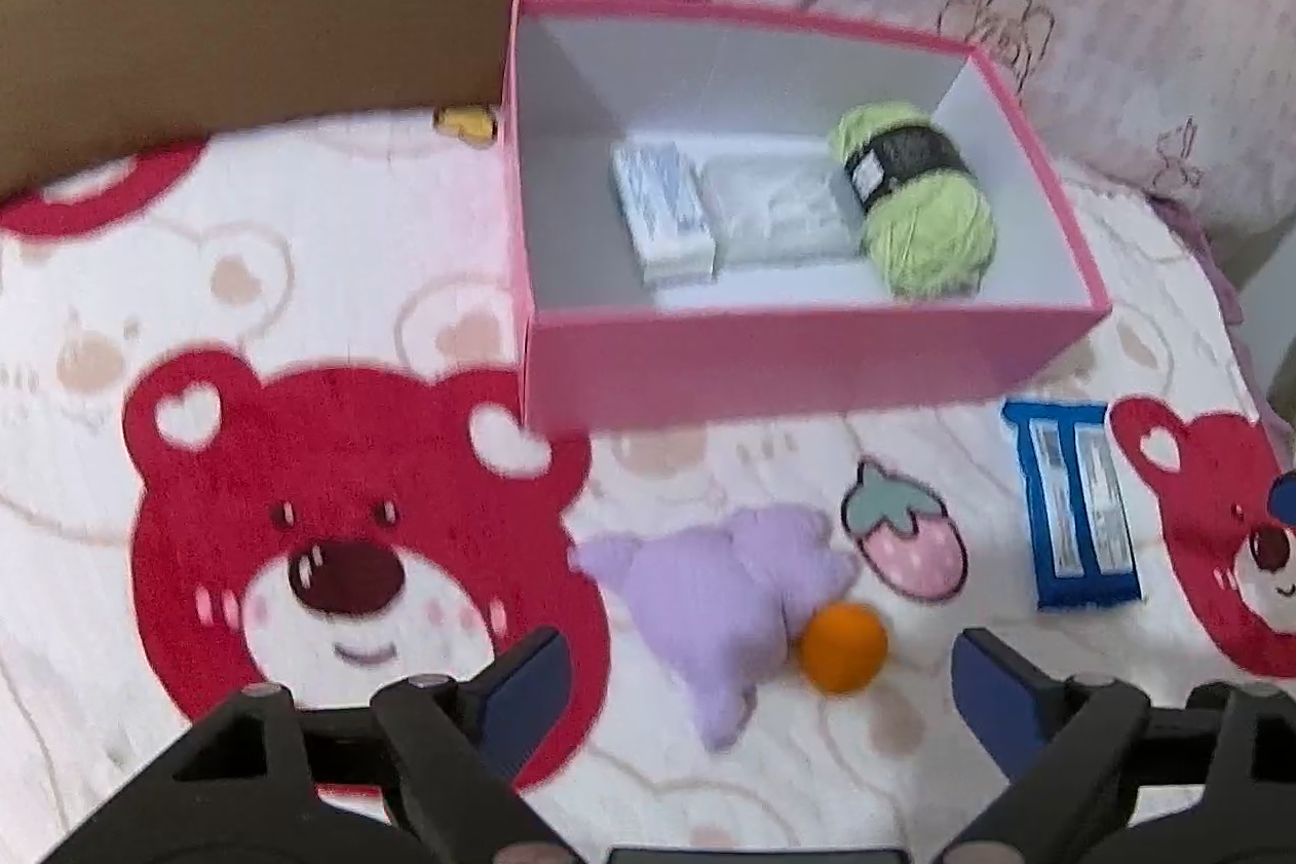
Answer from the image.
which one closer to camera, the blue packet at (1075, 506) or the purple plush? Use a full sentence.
Of the two, the blue packet at (1075, 506) and the purple plush, the one nearest the camera is the purple plush.
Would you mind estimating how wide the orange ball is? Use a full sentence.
A gripper closing on the orange ball needs an opening of about 4.0 centimetres.
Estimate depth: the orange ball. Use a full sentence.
Seen from the camera, the orange ball lies at a depth of 33.5 centimetres.
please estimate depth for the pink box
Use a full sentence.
The pink box sits 33.5 centimetres from the camera.
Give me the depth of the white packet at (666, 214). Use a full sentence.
Looking through the camera, the white packet at (666, 214) is about 40.7 centimetres away.
